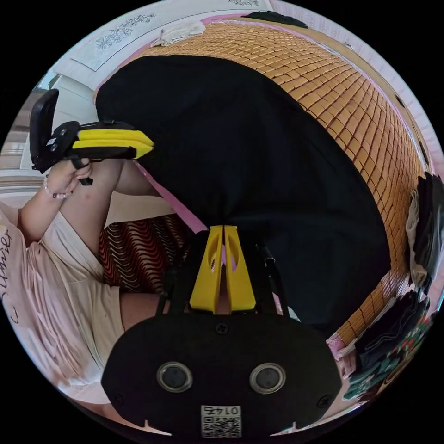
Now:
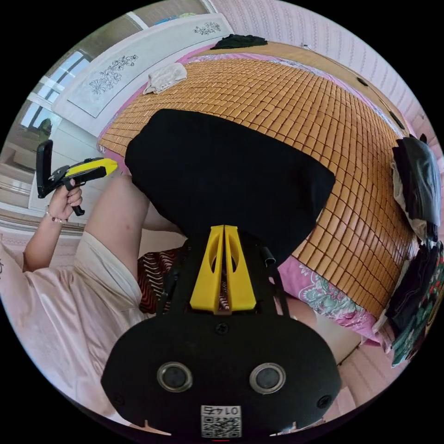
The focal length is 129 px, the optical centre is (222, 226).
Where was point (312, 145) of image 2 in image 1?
[339, 130]
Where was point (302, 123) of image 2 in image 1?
[330, 103]
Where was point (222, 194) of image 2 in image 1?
[201, 162]
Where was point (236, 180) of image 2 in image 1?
[224, 145]
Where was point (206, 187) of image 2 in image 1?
[182, 149]
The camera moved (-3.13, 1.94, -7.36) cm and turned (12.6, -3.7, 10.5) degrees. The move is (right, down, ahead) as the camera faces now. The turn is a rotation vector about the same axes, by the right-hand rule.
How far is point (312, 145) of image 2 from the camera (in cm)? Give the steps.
Same point in image 1: (339, 130)
Lens distortion: too large to triangulate
Depth ≈ 23.8 cm
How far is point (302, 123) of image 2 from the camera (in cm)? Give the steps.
Same point in image 1: (330, 103)
Lens distortion: too large to triangulate
Depth ≈ 25.0 cm
